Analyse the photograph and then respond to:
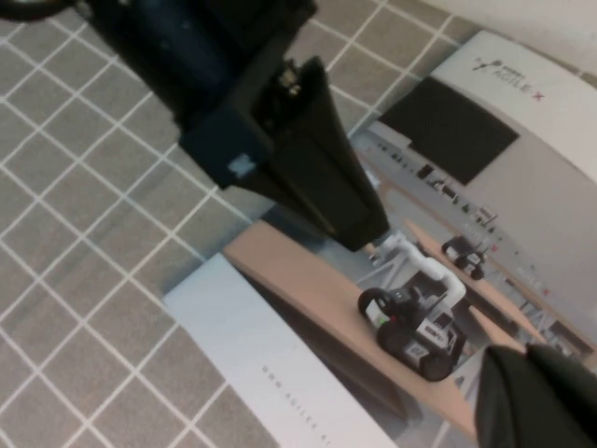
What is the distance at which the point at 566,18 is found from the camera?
375 millimetres

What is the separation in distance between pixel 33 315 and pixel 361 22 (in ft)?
1.03

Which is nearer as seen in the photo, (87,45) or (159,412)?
(159,412)

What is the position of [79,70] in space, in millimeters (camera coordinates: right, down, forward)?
(-167, -127, 450)

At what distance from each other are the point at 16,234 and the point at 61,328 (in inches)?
3.25

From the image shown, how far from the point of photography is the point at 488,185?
14.01 inches

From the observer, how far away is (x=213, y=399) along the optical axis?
1.086 ft

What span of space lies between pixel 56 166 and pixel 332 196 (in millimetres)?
268

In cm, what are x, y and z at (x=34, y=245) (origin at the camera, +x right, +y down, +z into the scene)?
(-17.7, 1.0, 39.2)

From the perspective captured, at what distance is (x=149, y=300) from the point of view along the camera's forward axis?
36.3cm

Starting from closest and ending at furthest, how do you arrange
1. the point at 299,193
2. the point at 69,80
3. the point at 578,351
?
the point at 299,193 < the point at 578,351 < the point at 69,80

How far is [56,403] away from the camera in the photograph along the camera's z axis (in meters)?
0.34

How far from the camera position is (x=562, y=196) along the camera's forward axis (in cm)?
34.9

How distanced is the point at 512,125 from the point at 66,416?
1.098 feet

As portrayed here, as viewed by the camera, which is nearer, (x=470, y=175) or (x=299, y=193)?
(x=299, y=193)

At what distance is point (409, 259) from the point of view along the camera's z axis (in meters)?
0.34

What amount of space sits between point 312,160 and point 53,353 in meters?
0.23

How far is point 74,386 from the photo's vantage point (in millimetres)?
346

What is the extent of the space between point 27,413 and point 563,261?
1.098 ft

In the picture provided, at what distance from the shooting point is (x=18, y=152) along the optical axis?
42.6cm

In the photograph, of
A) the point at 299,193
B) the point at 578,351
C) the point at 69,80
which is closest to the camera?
the point at 299,193

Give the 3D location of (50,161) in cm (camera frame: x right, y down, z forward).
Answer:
(-17.8, -5.2, 41.9)
